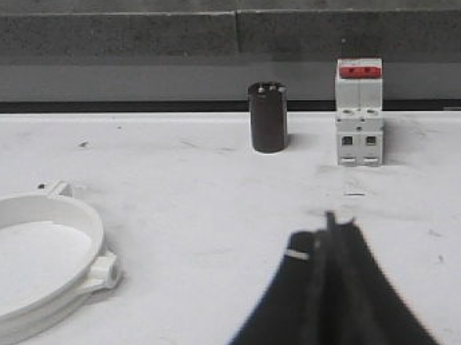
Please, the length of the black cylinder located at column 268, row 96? Around 5.7 cm.
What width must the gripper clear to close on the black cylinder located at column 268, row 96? Around 2.7 cm.
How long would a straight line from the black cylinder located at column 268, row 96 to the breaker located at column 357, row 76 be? Around 7.1 cm.
